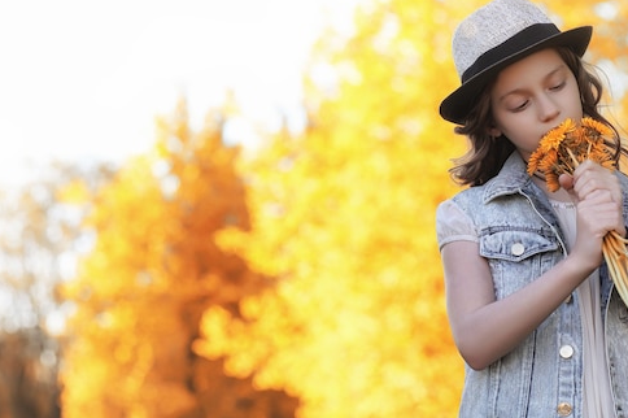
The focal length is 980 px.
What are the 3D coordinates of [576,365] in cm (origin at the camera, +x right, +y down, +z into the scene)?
(55, 32, 202)

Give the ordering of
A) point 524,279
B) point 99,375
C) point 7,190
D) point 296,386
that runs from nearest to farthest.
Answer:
point 524,279 → point 296,386 → point 99,375 → point 7,190

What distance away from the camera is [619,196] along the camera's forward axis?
1.90 metres

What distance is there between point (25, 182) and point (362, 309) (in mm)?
19379

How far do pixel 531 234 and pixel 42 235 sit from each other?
25137 millimetres

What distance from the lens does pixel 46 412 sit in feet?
89.9

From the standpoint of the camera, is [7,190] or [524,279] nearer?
[524,279]

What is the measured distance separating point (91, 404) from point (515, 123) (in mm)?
15926

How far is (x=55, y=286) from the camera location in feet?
83.4

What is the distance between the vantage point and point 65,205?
84.4 feet

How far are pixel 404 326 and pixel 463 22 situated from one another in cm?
587

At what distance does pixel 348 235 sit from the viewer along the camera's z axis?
28.1 ft

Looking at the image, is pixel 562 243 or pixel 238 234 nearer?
pixel 562 243

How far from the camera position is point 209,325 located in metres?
11.8

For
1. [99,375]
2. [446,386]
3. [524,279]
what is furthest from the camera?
[99,375]

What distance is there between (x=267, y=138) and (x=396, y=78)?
332 centimetres

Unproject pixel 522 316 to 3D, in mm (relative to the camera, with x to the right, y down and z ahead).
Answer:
(410, 211, 1915)

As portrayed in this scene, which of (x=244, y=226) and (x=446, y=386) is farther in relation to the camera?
(x=244, y=226)

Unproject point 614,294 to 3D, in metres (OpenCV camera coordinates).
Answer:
(0.64, 0.18, 2.07)

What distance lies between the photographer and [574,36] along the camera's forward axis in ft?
7.15

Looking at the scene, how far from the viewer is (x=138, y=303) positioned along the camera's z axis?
1490cm

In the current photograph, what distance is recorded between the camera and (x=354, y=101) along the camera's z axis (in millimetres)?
8388

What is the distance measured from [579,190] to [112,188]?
46.1 ft
